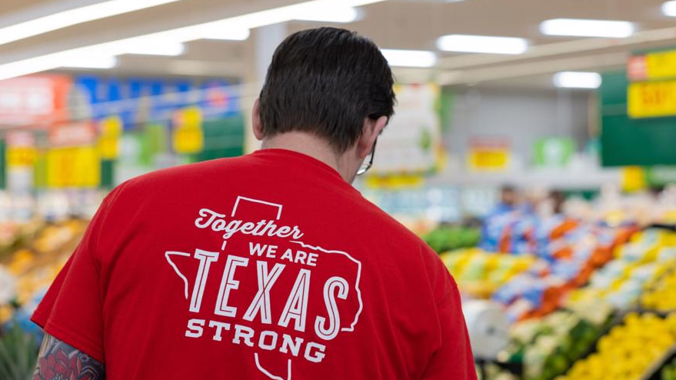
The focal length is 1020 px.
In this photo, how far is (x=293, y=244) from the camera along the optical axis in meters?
1.39

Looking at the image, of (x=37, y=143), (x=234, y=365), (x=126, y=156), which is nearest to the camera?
(x=234, y=365)

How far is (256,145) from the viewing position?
26.9 feet

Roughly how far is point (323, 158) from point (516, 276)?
5258mm

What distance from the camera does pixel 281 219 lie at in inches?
55.7

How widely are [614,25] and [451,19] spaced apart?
2060mm

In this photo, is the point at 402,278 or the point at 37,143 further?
the point at 37,143

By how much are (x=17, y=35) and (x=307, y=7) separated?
86.0 inches

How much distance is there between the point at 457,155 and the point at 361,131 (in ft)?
75.3

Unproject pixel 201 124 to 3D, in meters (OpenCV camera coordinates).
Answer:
(-1.36, -0.65, 10.14)

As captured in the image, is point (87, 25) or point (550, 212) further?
point (550, 212)

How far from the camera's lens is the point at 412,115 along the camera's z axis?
7.29 m

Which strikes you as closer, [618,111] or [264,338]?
[264,338]

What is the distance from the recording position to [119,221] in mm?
1432

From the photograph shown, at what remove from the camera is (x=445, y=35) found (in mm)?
14263

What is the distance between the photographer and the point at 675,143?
7230 mm

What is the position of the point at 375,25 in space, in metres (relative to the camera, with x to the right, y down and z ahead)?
(0.50, -2.17, 13.54)

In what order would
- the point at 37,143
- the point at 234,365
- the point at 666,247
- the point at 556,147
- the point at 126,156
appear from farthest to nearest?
the point at 556,147
the point at 37,143
the point at 126,156
the point at 666,247
the point at 234,365

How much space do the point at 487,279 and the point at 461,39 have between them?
8385 millimetres

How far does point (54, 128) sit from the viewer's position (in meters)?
12.1

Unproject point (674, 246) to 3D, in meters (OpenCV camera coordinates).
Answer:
(2.12, 0.36, 6.42)

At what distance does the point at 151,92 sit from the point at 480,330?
11693 millimetres

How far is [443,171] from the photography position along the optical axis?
63.7 feet
